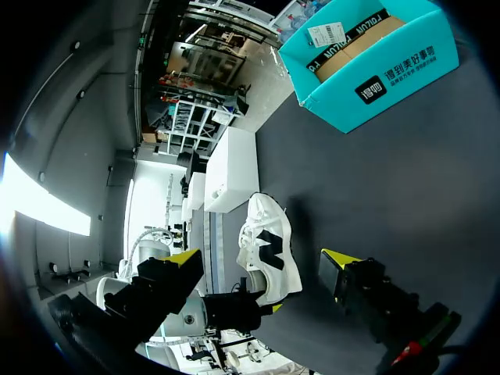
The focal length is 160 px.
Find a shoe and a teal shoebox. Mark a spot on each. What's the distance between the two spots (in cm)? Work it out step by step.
Shoe: at (264, 255), depth ≈ 34.5 cm
Teal shoebox: at (370, 93), depth ≈ 21.3 cm
Gap in the image plane ≈ 37.9 cm
Depth gap = 34.5 - 21.3 = 13.2 cm
Total distance = √(gap in the image plane² + depth gap²) = √(37.9² + 13.2²) = 40.1 cm
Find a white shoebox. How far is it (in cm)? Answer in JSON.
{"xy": [231, 180], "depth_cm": 60.1}
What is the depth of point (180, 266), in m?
0.080
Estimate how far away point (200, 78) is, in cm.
277.6
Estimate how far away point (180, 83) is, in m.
2.442
